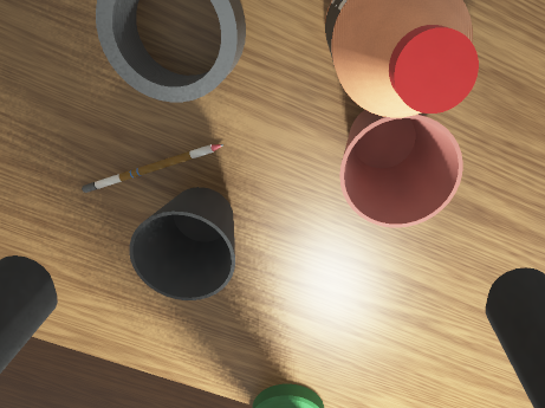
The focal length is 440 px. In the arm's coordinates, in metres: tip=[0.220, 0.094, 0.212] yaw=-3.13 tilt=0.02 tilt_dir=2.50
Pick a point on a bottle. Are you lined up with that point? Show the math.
Bottle: pixel (416, 62)
Where the gripper would land: (299, 68)
Offset right in the picture ≈ 0.046 m
Offset up in the picture ≈ 0.037 m
Picture right, in the arm's axes = (cos(yaw), sin(yaw)) = (cos(-3.13), sin(-3.13)) = (-1.000, -0.012)
Picture up, in the arm's axes = (-sin(yaw), cos(yaw)) = (0.012, -1.000)
Move = offset right × picture right + offset up × picture up = 0.046 × (-1.000, -0.012) + 0.037 × (0.012, -1.000) = (-0.046, -0.038) m
New position = tip + move = (0.220, 0.094) + (-0.046, -0.038) = (0.174, 0.056) m
Distance to move = √((-0.046)² + (-0.038)²) = 0.060 m
Lined up (within 0.02 m)? 0.060 ≥ 0.02, so no
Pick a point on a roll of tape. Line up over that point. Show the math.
Roll of tape: pixel (149, 71)
Where the gripper would land: (299, 68)
Offset right in the picture ≈ -0.115 m
Offset up in the picture ≈ 0.001 m
Picture right, in the arm's axes = (cos(yaw), sin(yaw)) = (cos(-3.13), sin(-3.13)) = (-1.000, -0.012)
Picture up, in the arm's axes = (-sin(yaw), cos(yaw)) = (0.012, -1.000)
Move = offset right × picture right + offset up × picture up = -0.115 × (-1.000, -0.012) + 0.001 × (0.012, -1.000) = (0.115, 0.000) m
New position = tip + move = (0.220, 0.094) + (0.115, 0.000) = (0.335, 0.094) m
Distance to move = √(0.115² + 0.000²) = 0.115 m
Lined up before the move (within 0.02 m)? 0.115 ≥ 0.02, so no
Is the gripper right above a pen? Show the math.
Pen: pixel (150, 167)
Where the gripper would land: (299, 68)
Offset right in the picture ≈ -0.134 m
Offset up in the picture ≈ -0.086 m
Picture right, in the arm's axes = (cos(yaw), sin(yaw)) = (cos(-3.13), sin(-3.13)) = (-1.000, -0.012)
Picture up, in the arm's axes = (-sin(yaw), cos(yaw)) = (0.012, -1.000)
Move = offset right × picture right + offset up × picture up = -0.134 × (-1.000, -0.012) + (-0.086) × (0.012, -1.000) = (0.133, 0.088) m
New position = tip + move = (0.220, 0.094) + (0.133, 0.088) = (0.353, 0.182) m
Distance to move = √(0.133² + 0.088²) = 0.159 m
Lined up (within 0.02 m)? 0.159 ≥ 0.02, so no
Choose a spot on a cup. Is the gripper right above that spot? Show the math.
Cup: pixel (400, 168)
Where the gripper would land: (299, 68)
Offset right in the picture ≈ 0.090 m
Offset up in the picture ≈ -0.082 m
Picture right, in the arm's axes = (cos(yaw), sin(yaw)) = (cos(-3.13), sin(-3.13)) = (-1.000, -0.012)
Picture up, in the arm's axes = (-sin(yaw), cos(yaw)) = (0.012, -1.000)
Move = offset right × picture right + offset up × picture up = 0.090 × (-1.000, -0.012) + (-0.082) × (0.012, -1.000) = (-0.091, 0.081) m
New position = tip + move = (0.220, 0.094) + (-0.091, 0.081) = (0.129, 0.175) m
Distance to move = √((-0.091)² + 0.081²) = 0.122 m
Lined up (within 0.02 m)? 0.122 ≥ 0.02, so no
